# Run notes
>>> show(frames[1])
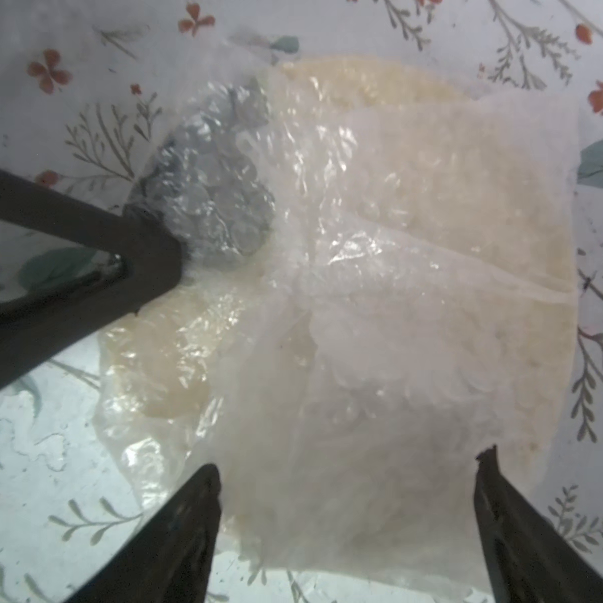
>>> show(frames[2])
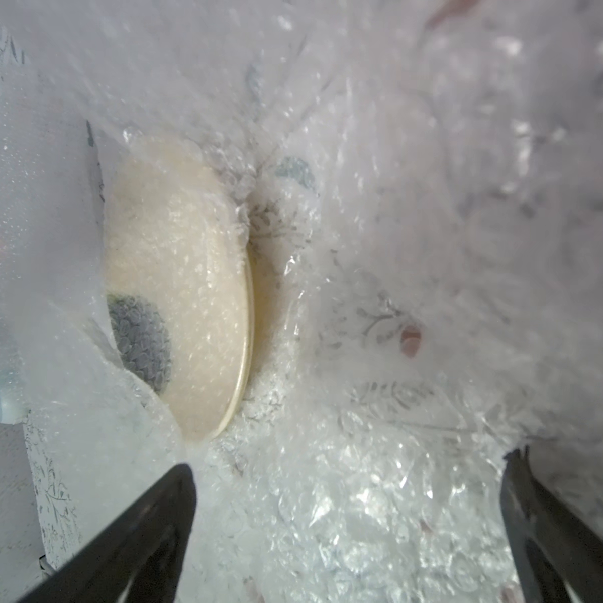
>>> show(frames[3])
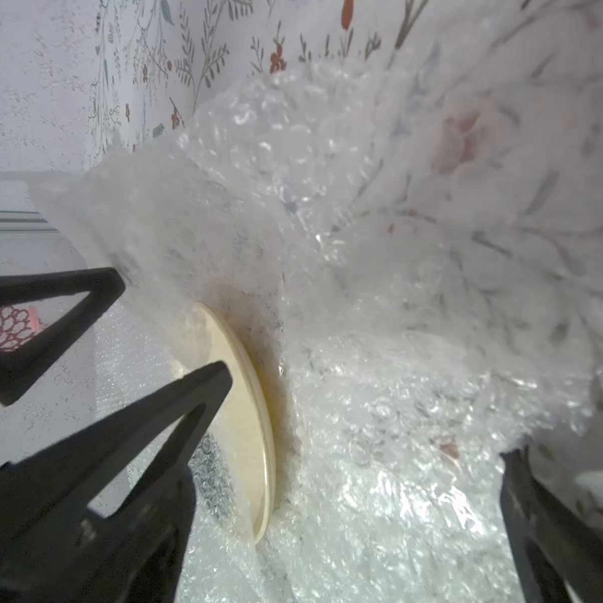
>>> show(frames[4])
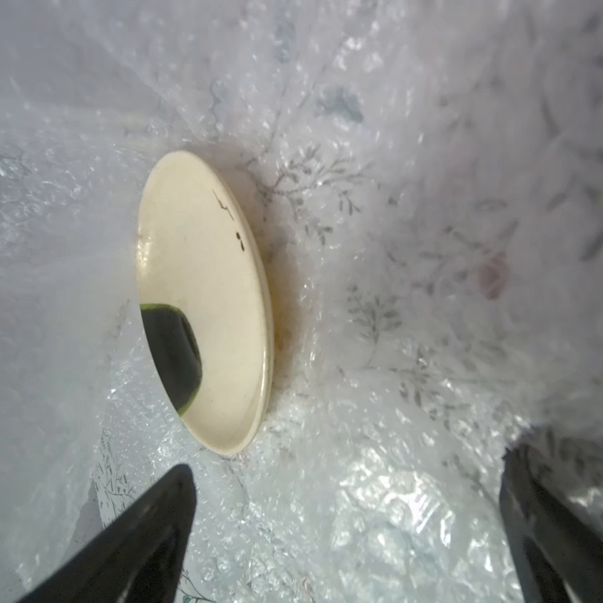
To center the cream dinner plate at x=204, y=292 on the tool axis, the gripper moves 8.7 centimeters to the left and 0.1 centimeters up.
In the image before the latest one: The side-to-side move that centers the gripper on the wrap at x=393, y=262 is 1.5 centimeters to the right.
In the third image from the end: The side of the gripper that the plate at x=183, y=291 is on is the left.
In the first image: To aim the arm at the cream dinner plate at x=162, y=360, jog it 6.8 centimeters to the left and 1.4 centimeters up.
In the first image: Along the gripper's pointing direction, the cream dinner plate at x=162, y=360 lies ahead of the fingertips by 3.6 centimeters.
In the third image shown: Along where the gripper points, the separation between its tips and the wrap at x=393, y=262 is 5.4 centimeters.
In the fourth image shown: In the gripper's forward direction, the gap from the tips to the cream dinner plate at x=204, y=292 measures 11.5 centimeters.
